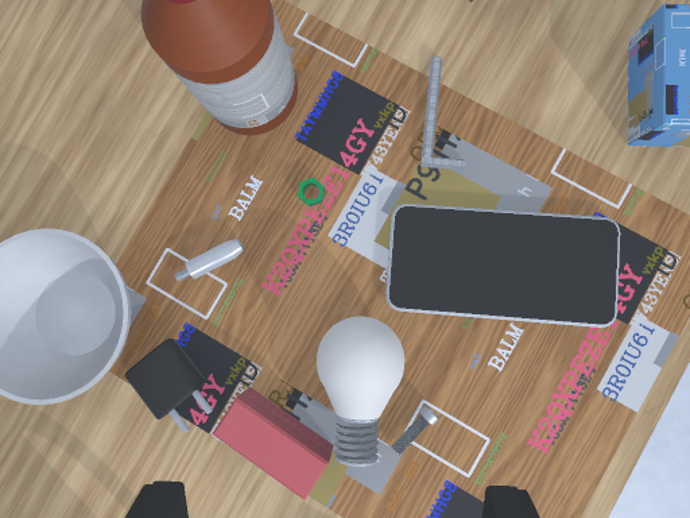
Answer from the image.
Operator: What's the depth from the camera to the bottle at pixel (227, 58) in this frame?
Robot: Around 23.8 cm
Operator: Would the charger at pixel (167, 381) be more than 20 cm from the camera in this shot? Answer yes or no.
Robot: Yes
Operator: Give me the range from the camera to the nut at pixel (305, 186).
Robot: Around 32.6 cm
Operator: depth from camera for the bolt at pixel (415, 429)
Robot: Around 30.6 cm
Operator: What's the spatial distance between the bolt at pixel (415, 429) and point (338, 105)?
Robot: Around 21.5 cm
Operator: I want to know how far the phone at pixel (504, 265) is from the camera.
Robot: Around 31.2 cm
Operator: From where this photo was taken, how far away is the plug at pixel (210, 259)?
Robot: Around 31.8 cm
